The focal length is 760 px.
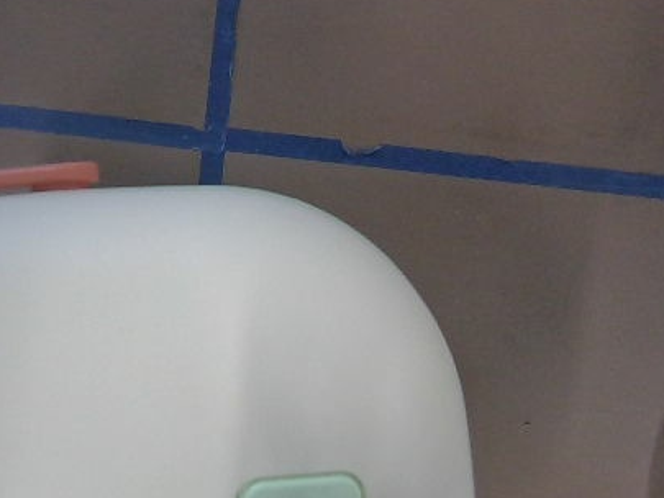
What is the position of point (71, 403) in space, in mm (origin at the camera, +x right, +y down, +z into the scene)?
(-52, 31, 146)

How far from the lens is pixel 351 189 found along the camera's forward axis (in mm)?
334

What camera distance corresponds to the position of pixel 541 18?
1.101 ft

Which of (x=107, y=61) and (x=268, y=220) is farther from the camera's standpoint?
(x=107, y=61)

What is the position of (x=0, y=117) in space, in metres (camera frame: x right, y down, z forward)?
(-0.143, -0.057, 0.323)

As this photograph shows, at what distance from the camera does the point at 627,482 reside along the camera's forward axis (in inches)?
13.77

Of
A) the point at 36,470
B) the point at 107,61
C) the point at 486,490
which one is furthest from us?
the point at 486,490

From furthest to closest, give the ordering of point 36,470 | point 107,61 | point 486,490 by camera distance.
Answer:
point 486,490 → point 107,61 → point 36,470

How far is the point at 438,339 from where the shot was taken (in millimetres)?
175

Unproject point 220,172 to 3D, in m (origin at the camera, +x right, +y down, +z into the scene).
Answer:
(-0.048, -0.033, 0.331)

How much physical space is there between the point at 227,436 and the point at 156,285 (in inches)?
1.31

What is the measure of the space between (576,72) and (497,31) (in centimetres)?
3.7

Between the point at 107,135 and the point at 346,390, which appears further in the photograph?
the point at 107,135

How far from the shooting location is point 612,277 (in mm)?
344

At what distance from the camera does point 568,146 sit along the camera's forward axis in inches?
13.36

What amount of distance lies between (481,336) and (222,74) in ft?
0.53

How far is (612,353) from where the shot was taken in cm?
34.6

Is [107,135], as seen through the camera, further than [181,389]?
Yes

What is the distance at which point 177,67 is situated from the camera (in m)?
0.33

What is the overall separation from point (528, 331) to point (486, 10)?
5.43 inches

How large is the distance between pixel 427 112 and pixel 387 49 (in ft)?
0.10

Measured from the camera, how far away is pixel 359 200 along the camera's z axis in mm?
335
